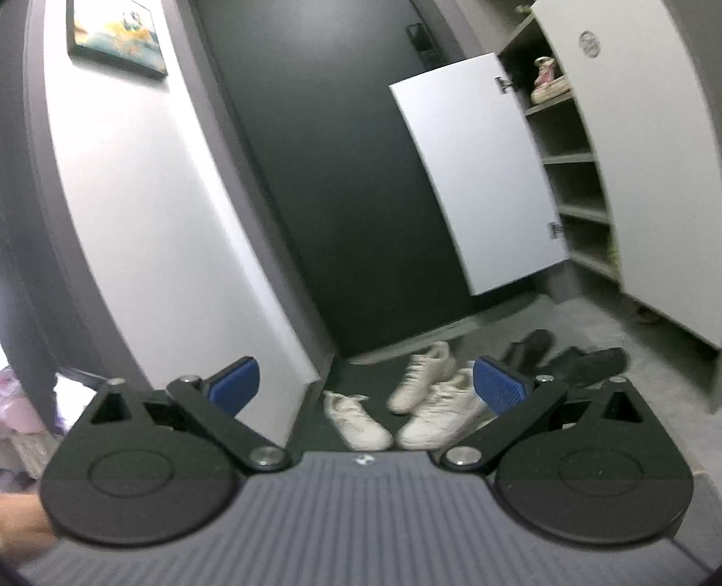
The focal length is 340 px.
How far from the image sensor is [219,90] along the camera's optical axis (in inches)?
44.96

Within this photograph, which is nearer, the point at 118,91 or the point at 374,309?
the point at 118,91

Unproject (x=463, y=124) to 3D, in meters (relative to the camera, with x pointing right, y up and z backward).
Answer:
(0.310, 0.508, -0.977)

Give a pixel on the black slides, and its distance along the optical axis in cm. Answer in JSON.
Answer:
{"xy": [582, 360], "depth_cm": 73.5}

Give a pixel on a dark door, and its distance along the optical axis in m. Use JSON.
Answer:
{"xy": [334, 171], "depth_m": 1.253}

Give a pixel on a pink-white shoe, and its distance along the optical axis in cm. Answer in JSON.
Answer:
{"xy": [548, 83], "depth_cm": 68.7}

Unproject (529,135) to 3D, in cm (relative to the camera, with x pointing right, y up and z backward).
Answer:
(53.9, 48.5, -95.9)

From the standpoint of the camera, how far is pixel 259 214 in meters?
1.160

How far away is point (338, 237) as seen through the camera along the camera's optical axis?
132.3 cm

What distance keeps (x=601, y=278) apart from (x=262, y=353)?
1.280 metres

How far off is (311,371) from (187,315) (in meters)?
0.608

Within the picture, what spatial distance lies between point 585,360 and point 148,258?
1.147 m

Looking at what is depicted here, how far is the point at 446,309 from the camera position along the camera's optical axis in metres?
1.372

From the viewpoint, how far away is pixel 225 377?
4.05 inches

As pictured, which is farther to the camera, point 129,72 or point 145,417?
point 129,72

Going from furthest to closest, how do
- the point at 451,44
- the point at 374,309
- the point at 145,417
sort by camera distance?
the point at 374,309 → the point at 451,44 → the point at 145,417

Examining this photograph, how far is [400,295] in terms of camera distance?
1.370 meters

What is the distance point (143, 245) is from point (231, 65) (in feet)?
3.115

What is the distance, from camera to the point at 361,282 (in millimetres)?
1367

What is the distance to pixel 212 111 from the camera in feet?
3.402
